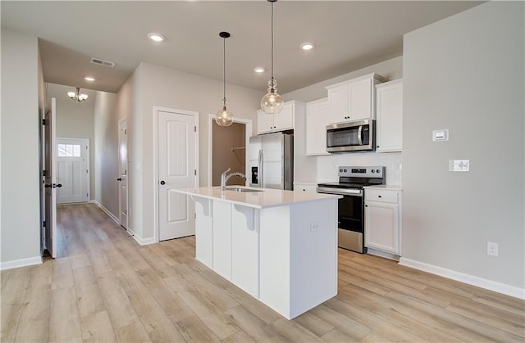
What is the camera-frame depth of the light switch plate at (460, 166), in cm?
268.8
